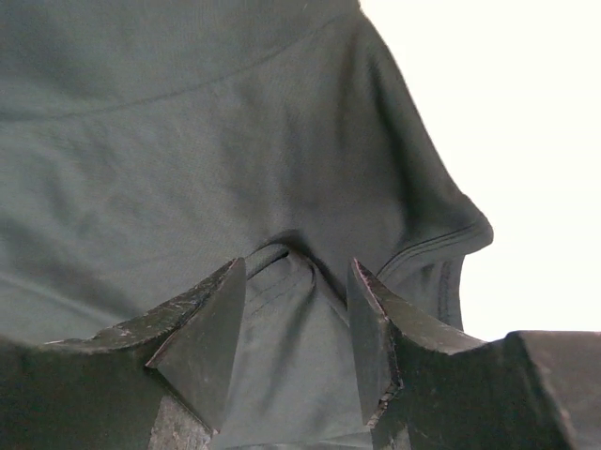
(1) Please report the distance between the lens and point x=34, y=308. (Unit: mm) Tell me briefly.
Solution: Relative to the camera, point x=34, y=308 sits at a depth of 203 mm.
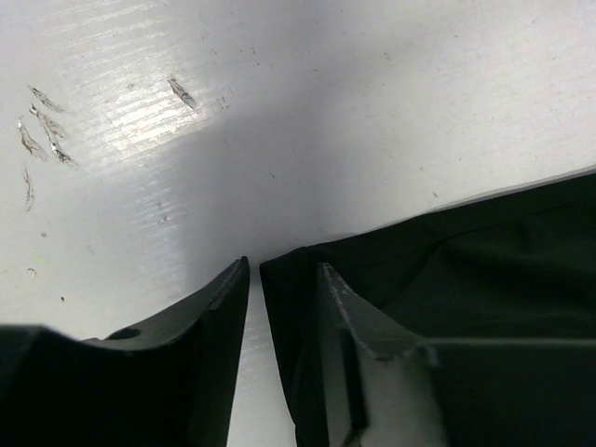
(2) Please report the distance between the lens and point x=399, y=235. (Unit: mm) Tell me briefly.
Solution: Relative to the camera, point x=399, y=235 sits at a depth of 157 mm.
